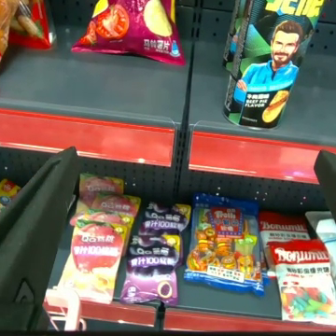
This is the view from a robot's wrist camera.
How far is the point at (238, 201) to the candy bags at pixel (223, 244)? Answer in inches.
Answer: Estimated: 5.2 inches.
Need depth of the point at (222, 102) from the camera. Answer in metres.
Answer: Roughly 0.362 metres from the viewpoint.
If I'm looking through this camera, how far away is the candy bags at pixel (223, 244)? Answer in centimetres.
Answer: Close to 65.3 centimetres.
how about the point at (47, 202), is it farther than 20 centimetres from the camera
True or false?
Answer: false
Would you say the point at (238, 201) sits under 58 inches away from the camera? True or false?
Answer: true
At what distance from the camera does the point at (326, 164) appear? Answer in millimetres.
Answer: Maybe 118 millimetres.
